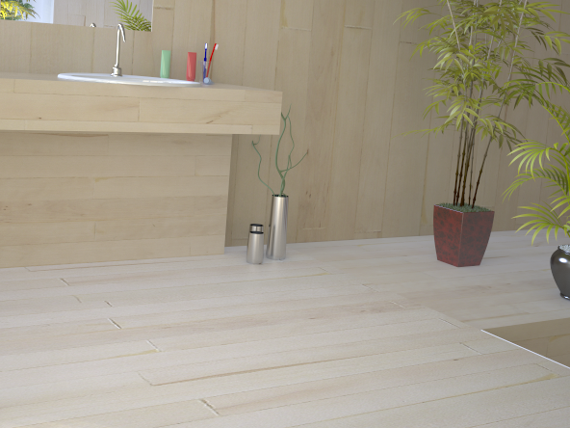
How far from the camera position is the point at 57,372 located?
7.83ft

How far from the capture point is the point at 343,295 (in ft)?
11.2

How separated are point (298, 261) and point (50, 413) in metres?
1.90

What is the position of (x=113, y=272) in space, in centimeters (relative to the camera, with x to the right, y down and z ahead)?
(-70, 24, 346)

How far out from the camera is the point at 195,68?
12.5 feet

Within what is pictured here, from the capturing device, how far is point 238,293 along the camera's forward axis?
10.9ft

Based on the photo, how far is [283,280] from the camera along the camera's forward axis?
356 centimetres

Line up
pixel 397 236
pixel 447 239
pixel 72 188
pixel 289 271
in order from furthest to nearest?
pixel 397 236, pixel 447 239, pixel 289 271, pixel 72 188

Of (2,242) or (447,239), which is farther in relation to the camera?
(447,239)

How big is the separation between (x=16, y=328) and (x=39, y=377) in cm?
42

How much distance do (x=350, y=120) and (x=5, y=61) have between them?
175 cm

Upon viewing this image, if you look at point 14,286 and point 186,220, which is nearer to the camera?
point 14,286

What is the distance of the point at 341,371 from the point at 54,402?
2.80ft

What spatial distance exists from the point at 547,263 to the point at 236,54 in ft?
6.04

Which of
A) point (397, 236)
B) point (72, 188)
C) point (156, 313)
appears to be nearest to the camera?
point (156, 313)

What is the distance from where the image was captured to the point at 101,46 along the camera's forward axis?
3547 mm

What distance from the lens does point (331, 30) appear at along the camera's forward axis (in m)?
4.15

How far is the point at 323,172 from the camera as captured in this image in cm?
428

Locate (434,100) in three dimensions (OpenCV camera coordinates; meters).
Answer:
(0.80, -0.61, 4.58)

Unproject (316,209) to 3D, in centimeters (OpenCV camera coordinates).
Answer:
(16, -2, 431)

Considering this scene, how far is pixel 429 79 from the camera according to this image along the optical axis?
412cm

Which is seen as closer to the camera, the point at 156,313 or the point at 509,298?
the point at 156,313

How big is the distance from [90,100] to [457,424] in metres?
1.67
